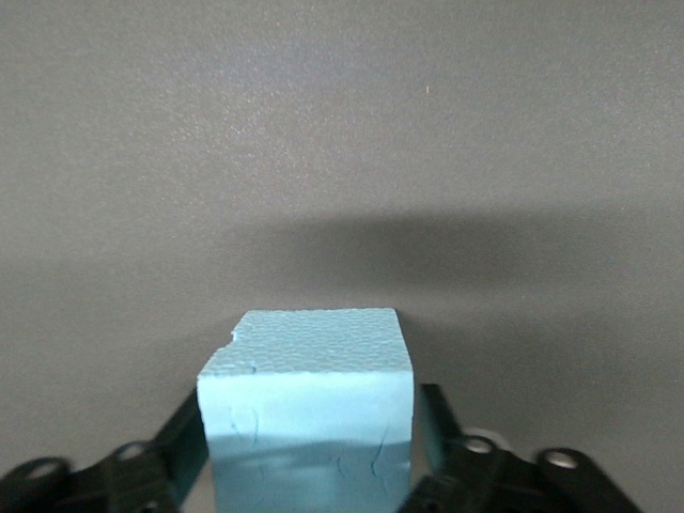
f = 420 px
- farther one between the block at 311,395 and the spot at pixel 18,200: spot at pixel 18,200
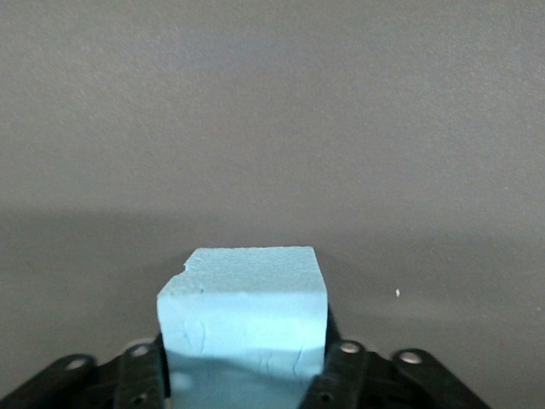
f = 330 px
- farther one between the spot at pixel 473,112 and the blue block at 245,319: spot at pixel 473,112
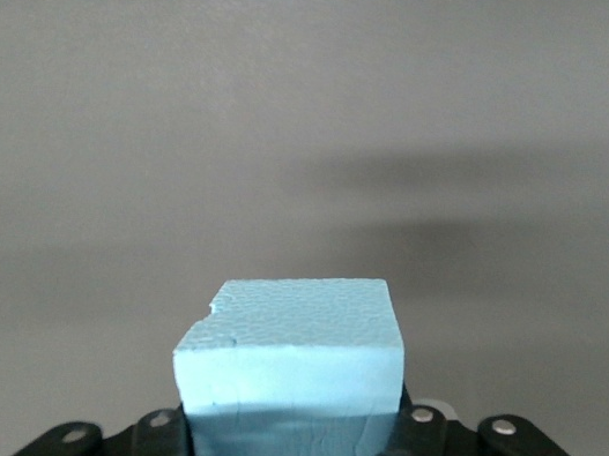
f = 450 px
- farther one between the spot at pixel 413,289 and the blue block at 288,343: spot at pixel 413,289
